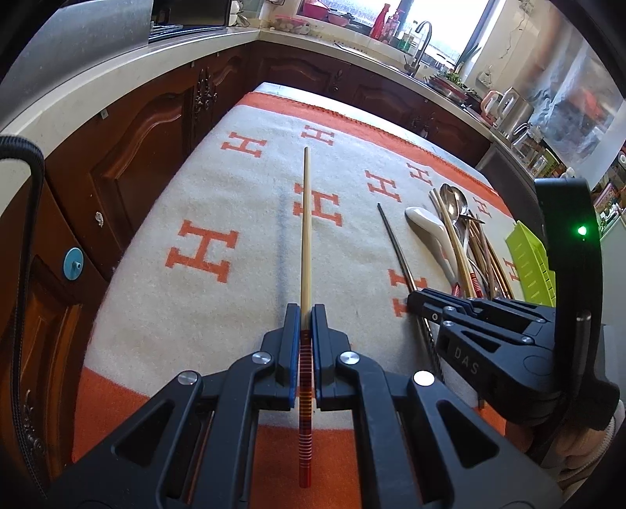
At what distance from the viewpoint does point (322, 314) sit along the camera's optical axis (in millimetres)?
112

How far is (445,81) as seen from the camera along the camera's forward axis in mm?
818

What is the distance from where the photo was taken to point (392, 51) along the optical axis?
97.7 centimetres

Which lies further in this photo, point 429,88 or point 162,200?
point 429,88

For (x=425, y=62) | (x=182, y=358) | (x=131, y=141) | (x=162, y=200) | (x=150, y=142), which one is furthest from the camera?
(x=425, y=62)

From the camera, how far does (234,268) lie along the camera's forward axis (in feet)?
0.53

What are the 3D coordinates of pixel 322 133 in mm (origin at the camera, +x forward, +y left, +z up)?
(328, -23, 166)

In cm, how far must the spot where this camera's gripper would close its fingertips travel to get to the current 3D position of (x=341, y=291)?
5.3

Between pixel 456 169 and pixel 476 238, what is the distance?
24.5 centimetres

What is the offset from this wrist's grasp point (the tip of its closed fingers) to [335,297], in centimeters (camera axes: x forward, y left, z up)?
(4.1, -2.1, -0.3)

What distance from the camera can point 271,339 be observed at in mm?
96

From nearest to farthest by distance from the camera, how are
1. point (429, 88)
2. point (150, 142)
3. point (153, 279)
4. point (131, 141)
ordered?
point (153, 279) < point (131, 141) < point (150, 142) < point (429, 88)

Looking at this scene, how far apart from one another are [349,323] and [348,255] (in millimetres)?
60

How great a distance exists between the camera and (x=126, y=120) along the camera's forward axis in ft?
0.67

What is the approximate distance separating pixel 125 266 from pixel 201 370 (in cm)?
9.0

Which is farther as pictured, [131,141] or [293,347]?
[131,141]

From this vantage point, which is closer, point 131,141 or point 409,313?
point 409,313

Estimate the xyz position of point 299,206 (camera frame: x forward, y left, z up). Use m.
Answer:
(0.217, 0.007, 0.036)

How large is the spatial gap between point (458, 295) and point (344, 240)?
0.14m

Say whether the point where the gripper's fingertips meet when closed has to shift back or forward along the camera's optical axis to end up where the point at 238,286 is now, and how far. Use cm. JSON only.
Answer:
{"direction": "forward", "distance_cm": 2.4}

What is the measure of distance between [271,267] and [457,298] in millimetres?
146

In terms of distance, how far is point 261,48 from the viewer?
2.066ft

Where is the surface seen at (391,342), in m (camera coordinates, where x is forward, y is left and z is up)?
(0.161, -0.063, -0.072)

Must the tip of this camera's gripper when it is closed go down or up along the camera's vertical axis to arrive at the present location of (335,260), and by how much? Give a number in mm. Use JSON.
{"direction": "up", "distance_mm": 23}

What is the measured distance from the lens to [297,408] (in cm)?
11.6

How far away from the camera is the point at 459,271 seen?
21.3 cm

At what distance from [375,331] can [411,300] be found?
4.5cm
